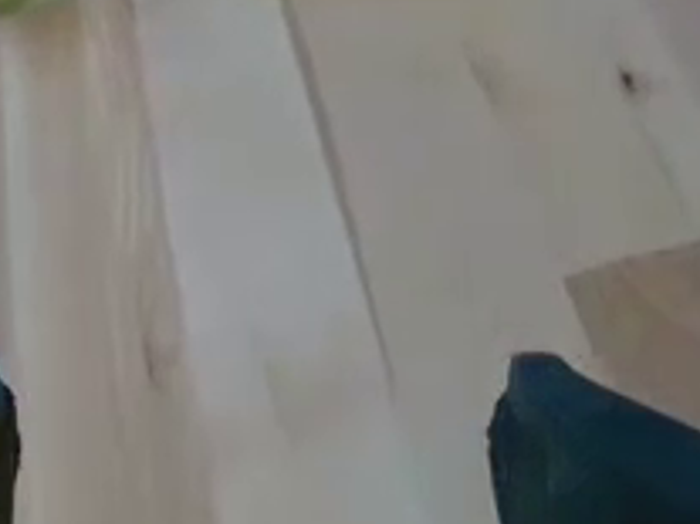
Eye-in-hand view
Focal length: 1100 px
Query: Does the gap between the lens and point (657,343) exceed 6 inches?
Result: yes
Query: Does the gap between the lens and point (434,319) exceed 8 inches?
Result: yes
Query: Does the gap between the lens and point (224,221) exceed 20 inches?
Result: no
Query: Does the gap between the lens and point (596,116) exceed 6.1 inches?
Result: yes
